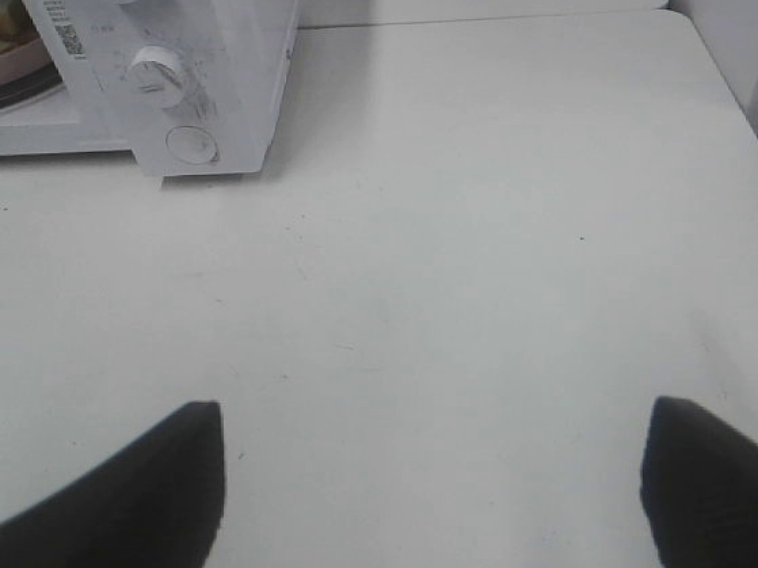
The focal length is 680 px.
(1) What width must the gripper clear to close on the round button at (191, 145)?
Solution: About 1.4 inches.
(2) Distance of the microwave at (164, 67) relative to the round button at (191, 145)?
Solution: About 3.0 inches.
